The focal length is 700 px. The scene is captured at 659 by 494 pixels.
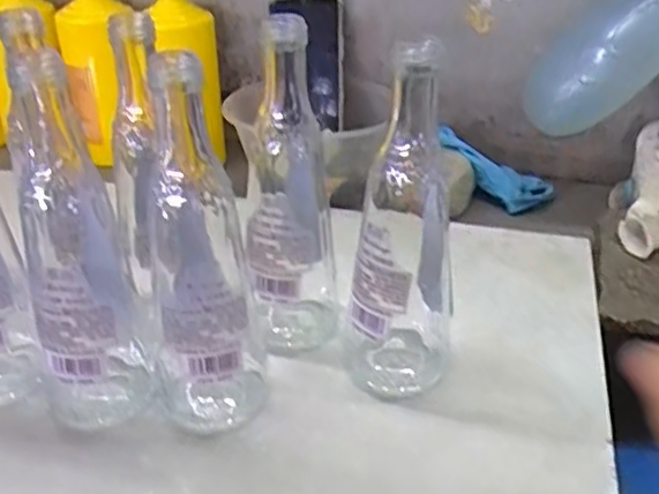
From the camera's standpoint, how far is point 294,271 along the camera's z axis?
450 millimetres

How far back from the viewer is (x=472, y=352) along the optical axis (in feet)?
1.56

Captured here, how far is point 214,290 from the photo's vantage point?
1.218 ft

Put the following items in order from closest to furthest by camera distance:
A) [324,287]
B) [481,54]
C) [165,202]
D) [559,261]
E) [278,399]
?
[165,202], [278,399], [324,287], [559,261], [481,54]

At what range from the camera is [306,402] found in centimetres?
44.0

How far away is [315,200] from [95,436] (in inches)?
7.66

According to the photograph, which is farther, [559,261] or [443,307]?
[559,261]

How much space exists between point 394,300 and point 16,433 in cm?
23.5

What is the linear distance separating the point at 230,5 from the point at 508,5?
30.1cm

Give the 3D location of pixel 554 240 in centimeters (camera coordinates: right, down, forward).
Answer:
(19.9, -0.6, 62.1)

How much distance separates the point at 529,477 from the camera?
1.273 feet

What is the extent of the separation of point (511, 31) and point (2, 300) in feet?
1.75

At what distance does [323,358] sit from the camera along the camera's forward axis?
0.48 meters

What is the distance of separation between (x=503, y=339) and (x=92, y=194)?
0.29 metres

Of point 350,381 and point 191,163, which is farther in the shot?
point 350,381

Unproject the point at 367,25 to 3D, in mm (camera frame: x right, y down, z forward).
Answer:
(39, -228, 726)

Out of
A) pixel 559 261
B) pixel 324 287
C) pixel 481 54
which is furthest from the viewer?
pixel 481 54

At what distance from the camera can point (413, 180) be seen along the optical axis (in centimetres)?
38.8

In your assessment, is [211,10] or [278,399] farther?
[211,10]

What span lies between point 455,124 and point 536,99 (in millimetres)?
174

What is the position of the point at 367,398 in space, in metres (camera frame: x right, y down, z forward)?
(0.024, 0.096, 0.445)

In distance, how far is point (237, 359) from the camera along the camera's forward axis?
39.5cm

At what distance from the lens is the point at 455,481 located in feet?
1.28
